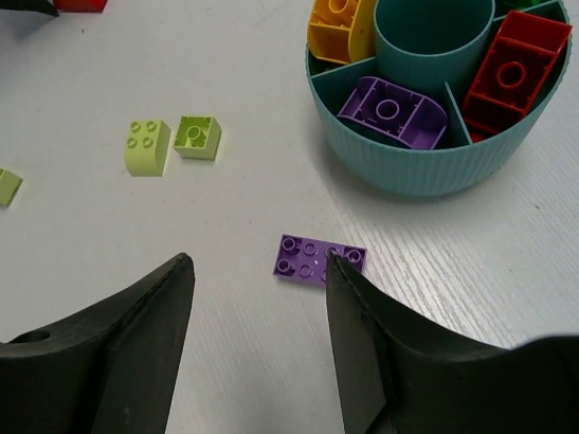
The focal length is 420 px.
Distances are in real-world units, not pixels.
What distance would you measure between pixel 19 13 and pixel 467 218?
1.843 feet

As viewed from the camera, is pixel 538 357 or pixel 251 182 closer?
pixel 538 357

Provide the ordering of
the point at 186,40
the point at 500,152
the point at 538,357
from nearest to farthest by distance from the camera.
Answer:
the point at 538,357
the point at 500,152
the point at 186,40

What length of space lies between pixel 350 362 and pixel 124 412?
0.053 meters

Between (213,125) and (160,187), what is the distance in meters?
0.074

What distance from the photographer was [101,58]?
0.439m

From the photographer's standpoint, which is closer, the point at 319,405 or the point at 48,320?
the point at 319,405

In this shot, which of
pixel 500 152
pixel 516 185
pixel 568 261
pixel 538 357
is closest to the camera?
pixel 538 357

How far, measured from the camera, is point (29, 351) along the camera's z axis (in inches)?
2.40

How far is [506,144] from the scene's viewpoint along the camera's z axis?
0.234 m

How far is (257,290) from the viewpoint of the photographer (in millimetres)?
320

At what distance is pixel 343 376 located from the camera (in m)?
0.114

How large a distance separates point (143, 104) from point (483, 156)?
1.034ft

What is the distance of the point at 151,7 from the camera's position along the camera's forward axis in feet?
1.464

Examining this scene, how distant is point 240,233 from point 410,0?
0.203 metres

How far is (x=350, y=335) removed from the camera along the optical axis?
0.103 meters

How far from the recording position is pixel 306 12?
397mm

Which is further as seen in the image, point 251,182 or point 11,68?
point 11,68

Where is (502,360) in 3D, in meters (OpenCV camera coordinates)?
(0.021, 0.014, 0.041)

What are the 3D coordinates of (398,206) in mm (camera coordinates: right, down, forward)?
(82, -8, 317)

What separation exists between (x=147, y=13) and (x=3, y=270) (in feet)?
0.997

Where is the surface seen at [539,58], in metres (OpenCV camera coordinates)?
(0.130, -0.083, 0.218)

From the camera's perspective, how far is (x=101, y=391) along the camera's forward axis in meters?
0.071
